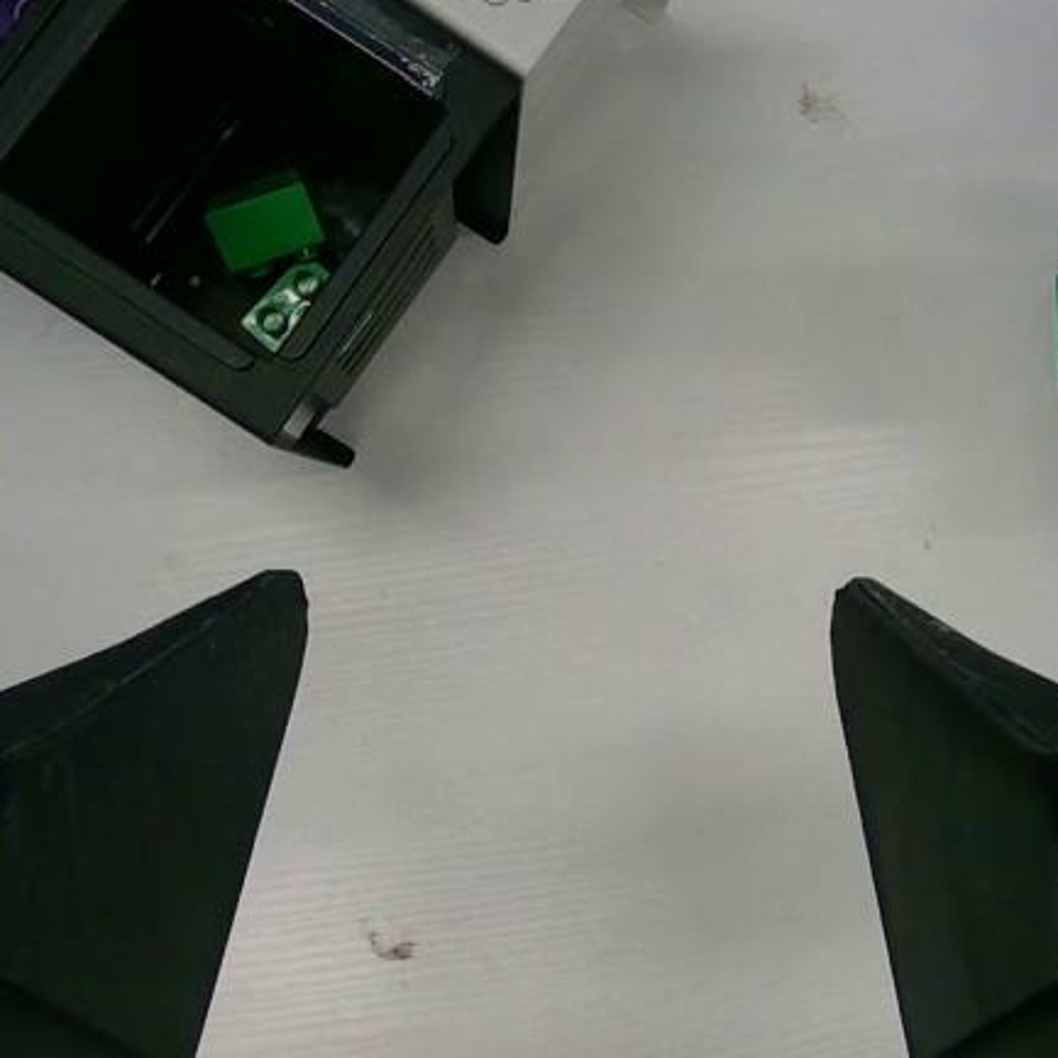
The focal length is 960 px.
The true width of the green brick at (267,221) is 3.1cm.
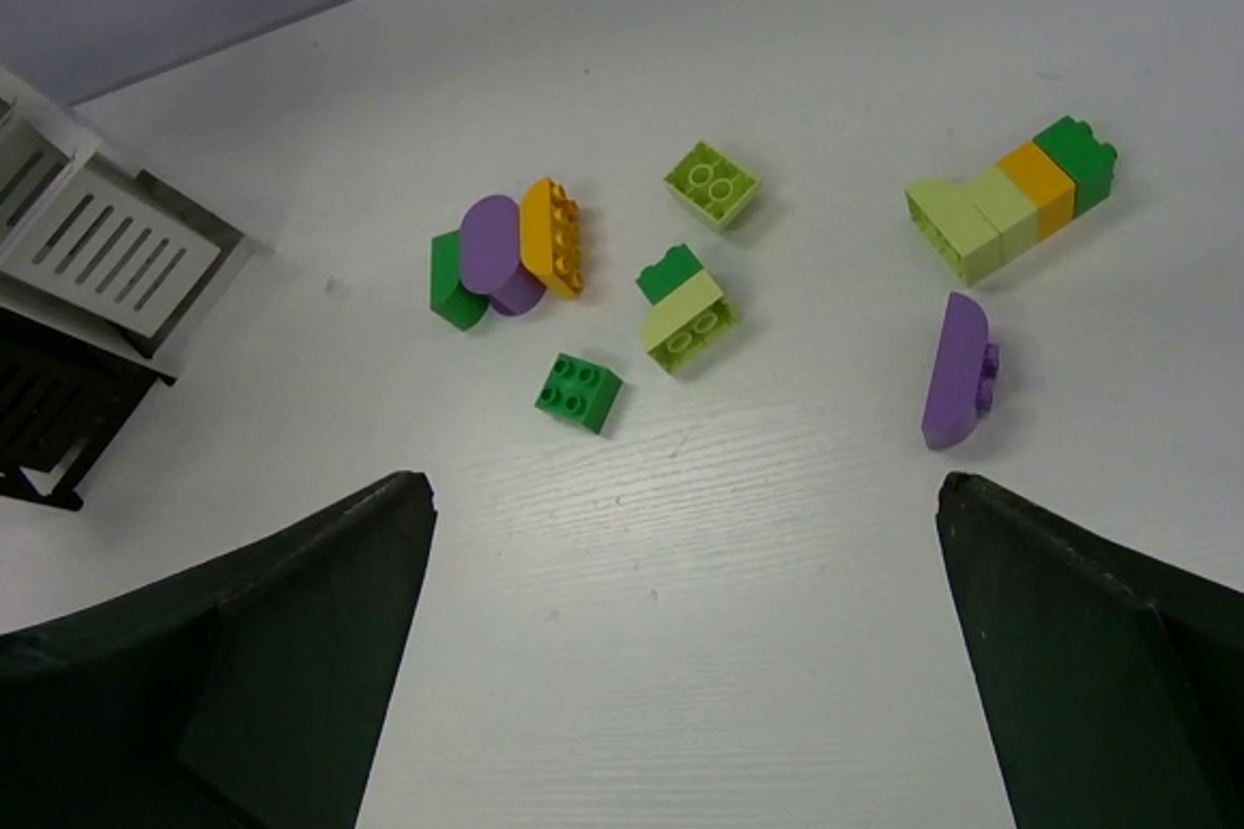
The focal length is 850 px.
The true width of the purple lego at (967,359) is 2.6cm.
